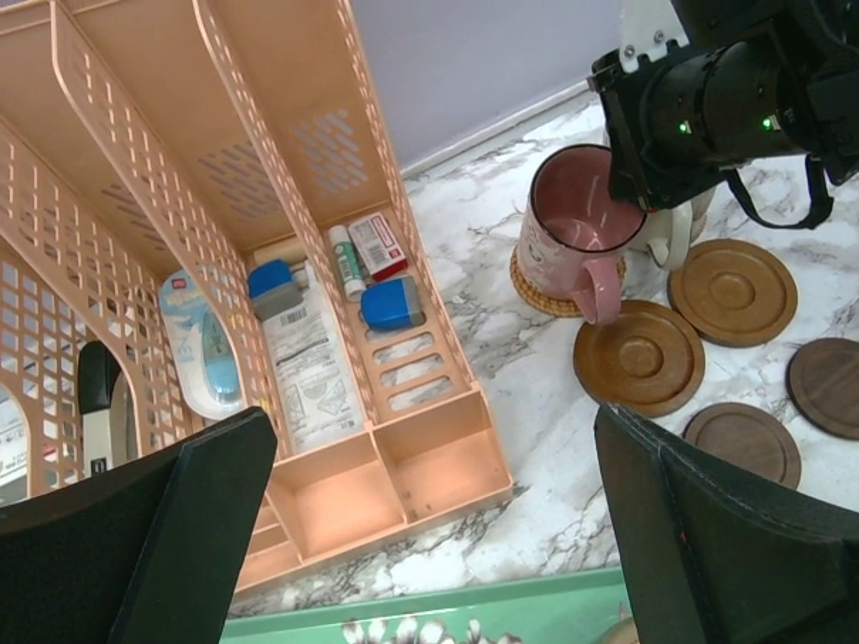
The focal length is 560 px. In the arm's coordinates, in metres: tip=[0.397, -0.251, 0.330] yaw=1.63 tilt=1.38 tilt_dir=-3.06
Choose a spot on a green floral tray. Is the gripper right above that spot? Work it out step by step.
Green floral tray: pixel (529, 631)
Spot straight below the gripper: (483, 570)
Error right in the picture ~ 0.033 m
Error up in the picture ~ -0.042 m
Picture right, in the arm's axes = (cos(yaw), sin(yaw)) = (cos(1.63), sin(1.63)) = (-0.059, 0.998)
Picture up, in the arm's axes = (-sin(yaw), cos(yaw)) = (-0.998, -0.059)
Move = error right * picture right + error up * picture up = 0.033 * (-0.059, 0.998) + (-0.042) * (-0.998, -0.059) = (0.040, 0.035) m
Goal = tip + move = (0.397, -0.251) + (0.040, 0.035) = (0.437, -0.216) m
Length of the move = sqrt(0.040**2 + 0.035**2) = 0.053 m
Lined up (within 0.02 m)? 0.053 >= 0.02, so no
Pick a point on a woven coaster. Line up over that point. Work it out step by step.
Woven coaster: pixel (555, 306)
Spot straight below the gripper: (483, 570)
Error right in the picture ~ 0.071 m
Error up in the picture ~ 0.223 m
Picture right, in the arm's axes = (cos(yaw), sin(yaw)) = (cos(1.63), sin(1.63)) = (-0.059, 0.998)
Picture up, in the arm's axes = (-sin(yaw), cos(yaw)) = (-0.998, -0.059)
Move = error right * picture right + error up * picture up = 0.071 * (-0.059, 0.998) + 0.223 * (-0.998, -0.059) = (-0.227, 0.058) m
Goal = tip + move = (0.397, -0.251) + (-0.227, 0.058) = (0.170, -0.193) m
Length of the move = sqrt((-0.227)**2 + 0.058**2) = 0.234 m
Lined up already (within 0.02 m)? 0.234 >= 0.02, so no
